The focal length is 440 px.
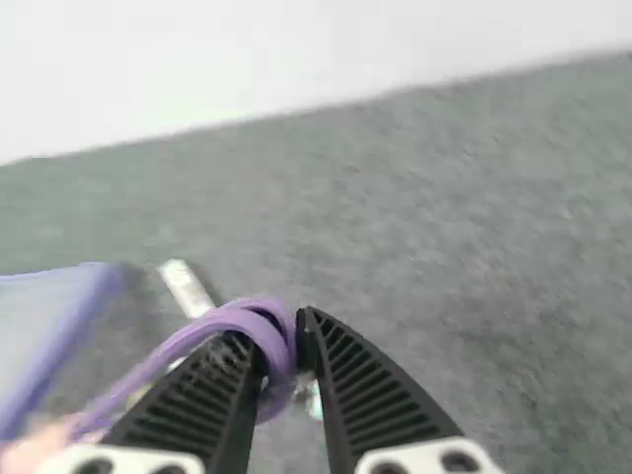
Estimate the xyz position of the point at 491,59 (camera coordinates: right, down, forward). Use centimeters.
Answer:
(15.9, -17.1, 42.9)

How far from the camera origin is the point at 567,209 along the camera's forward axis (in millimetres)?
338

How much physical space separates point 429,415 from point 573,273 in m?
0.267

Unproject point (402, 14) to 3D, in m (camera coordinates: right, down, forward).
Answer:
(0.067, -0.194, 0.389)

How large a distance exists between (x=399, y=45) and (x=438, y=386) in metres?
0.300

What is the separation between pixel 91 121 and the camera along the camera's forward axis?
444mm

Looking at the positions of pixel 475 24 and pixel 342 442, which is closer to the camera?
pixel 342 442

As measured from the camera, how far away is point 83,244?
40.1cm

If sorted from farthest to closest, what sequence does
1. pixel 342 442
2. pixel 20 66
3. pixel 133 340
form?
pixel 20 66 > pixel 133 340 > pixel 342 442

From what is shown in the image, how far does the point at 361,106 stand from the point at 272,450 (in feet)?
1.080

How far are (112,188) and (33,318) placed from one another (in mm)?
146

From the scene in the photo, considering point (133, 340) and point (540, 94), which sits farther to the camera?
point (540, 94)

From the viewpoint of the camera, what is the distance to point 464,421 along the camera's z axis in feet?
0.852

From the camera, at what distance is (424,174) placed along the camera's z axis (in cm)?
38.5

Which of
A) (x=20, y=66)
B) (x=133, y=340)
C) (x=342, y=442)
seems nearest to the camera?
(x=342, y=442)

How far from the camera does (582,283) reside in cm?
30.0

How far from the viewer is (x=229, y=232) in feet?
1.249

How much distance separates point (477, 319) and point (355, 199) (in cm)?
14.2

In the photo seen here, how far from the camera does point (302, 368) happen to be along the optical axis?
0.398 feet

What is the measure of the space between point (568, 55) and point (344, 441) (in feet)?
1.575

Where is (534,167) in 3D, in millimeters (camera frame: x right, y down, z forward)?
(172, -58, 369)

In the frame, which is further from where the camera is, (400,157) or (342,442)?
(400,157)

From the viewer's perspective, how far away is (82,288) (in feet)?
1.196
